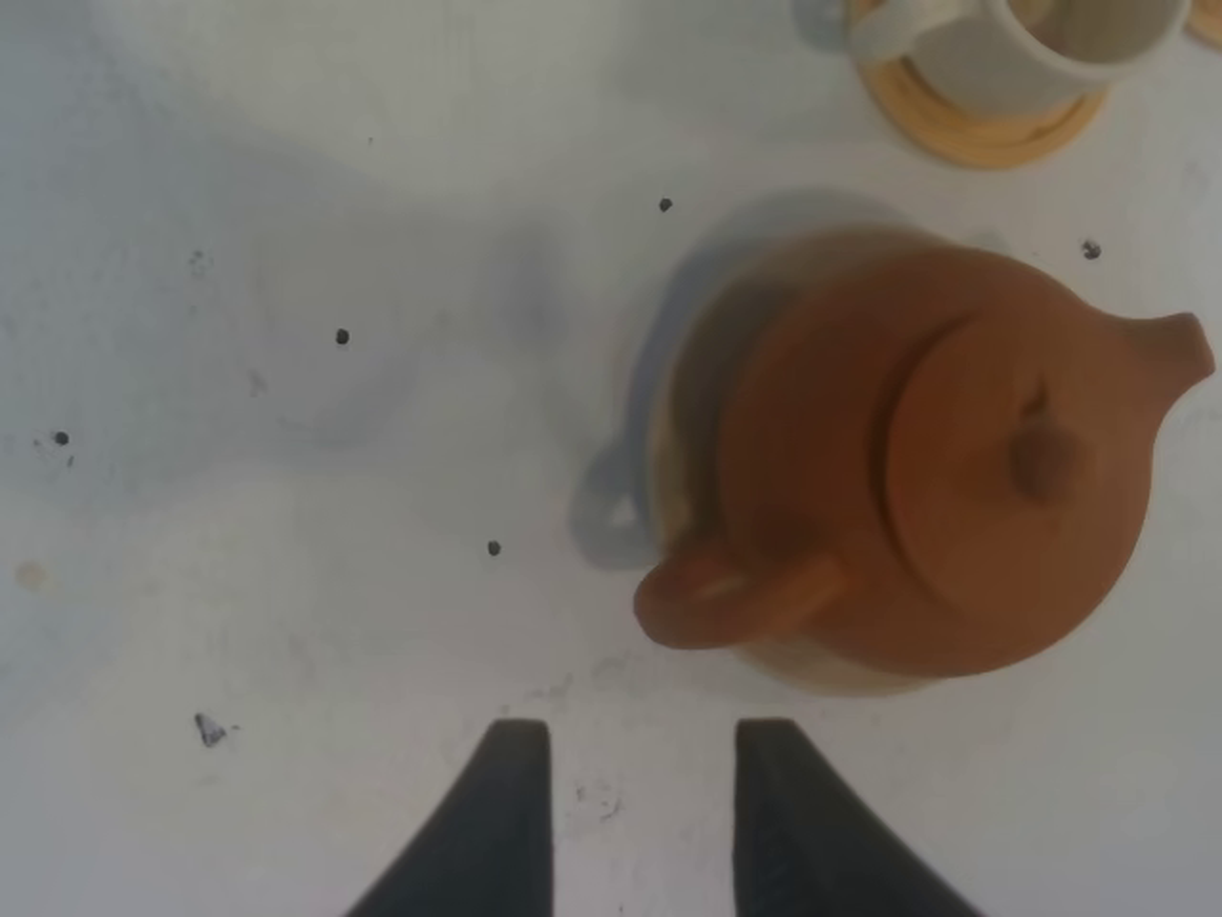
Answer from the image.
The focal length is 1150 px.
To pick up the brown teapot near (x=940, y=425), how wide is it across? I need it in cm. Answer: 8.5 cm
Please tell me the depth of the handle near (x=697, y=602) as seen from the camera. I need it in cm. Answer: 22.5 cm
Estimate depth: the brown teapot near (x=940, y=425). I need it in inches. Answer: 8.4 in
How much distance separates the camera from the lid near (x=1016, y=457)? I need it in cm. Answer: 21.2 cm
